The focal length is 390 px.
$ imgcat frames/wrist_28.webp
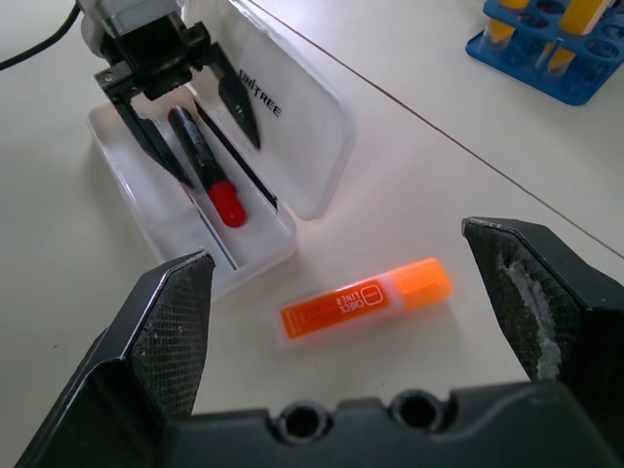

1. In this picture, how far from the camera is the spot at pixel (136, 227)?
25.5 centimeters.
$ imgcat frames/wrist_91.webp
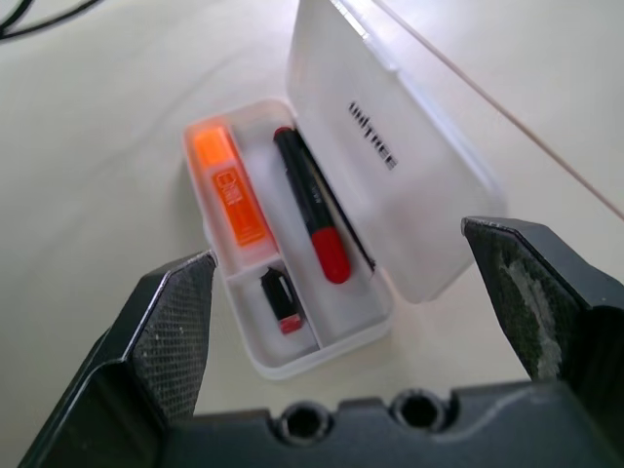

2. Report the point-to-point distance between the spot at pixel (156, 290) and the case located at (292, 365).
14.7 centimeters.
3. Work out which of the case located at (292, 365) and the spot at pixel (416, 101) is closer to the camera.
The spot at pixel (416, 101).
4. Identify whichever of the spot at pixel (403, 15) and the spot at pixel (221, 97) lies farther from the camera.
The spot at pixel (403, 15).
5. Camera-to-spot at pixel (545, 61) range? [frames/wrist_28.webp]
35.9 centimeters.
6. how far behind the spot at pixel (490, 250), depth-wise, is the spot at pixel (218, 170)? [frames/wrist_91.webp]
17.3 centimeters.
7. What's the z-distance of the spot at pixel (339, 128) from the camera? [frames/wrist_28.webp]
20.5 centimeters.
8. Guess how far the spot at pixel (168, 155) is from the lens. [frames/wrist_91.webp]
28.6 centimeters.
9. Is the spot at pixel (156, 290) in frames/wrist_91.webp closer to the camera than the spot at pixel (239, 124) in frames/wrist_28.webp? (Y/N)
Y.
